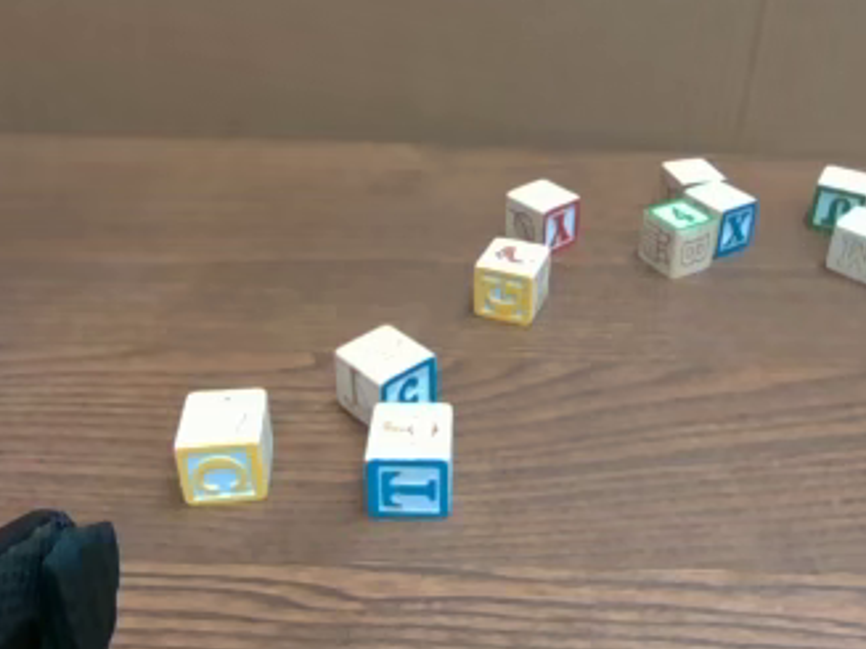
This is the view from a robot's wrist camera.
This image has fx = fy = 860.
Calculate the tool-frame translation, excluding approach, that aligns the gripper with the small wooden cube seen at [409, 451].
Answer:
3.6 centimeters to the left, 12.3 centimeters down.
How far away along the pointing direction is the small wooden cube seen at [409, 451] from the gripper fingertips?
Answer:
17.3 centimeters.
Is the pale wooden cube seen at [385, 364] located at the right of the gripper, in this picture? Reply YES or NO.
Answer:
NO.
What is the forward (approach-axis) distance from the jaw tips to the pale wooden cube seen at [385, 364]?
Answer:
22.2 centimeters.
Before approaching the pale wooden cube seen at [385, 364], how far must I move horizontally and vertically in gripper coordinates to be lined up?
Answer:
5.0 centimeters to the left, 11.8 centimeters down.
